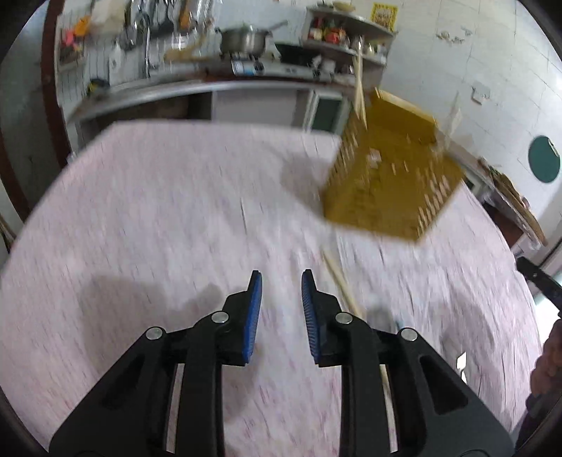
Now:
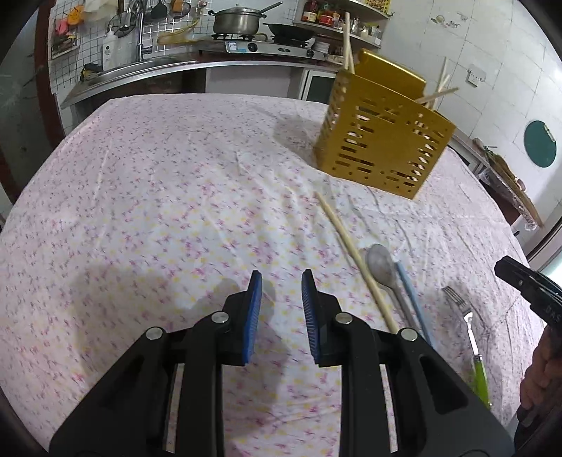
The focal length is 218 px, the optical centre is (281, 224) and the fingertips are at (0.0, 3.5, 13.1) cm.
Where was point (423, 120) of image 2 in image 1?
[432, 166]
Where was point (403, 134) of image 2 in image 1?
[411, 180]
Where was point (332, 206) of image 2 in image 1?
[337, 262]
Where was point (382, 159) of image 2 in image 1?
[388, 206]
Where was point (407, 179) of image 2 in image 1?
[413, 223]
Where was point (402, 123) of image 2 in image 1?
[411, 171]
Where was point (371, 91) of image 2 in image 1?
[382, 142]
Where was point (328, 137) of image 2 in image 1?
[336, 187]
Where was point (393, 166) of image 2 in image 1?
[400, 211]
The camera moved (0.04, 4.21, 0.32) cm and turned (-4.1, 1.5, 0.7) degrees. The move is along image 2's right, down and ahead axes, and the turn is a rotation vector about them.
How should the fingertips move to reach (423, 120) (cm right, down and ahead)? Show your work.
Same point in image 1: (432, 166)
Lens distortion: too large to triangulate
Depth ≈ 18.8 cm
Right of the camera ≈ 16.3 cm
Down from the camera ≈ -11.8 cm
From the fingertips = (right, down, depth) - fingertips = (16.3, -11.8, 18.8) - (0.0, 3.5, 13.1) = (16.3, -15.3, 5.7) cm
If I closed now, would that point be between the fingertips? no
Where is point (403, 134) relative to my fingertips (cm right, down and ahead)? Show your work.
Same point in image 1: (411, 180)
Lens distortion: too large to triangulate
Depth ≈ 20.6 cm
Right of the camera ≈ 14.1 cm
Down from the camera ≈ -10.4 cm
From the fingertips = (right, down, depth) - fingertips = (14.1, -10.4, 20.6) - (0.0, 3.5, 13.1) = (14.1, -13.9, 7.5) cm
If I closed now, would that point be between the fingertips? no
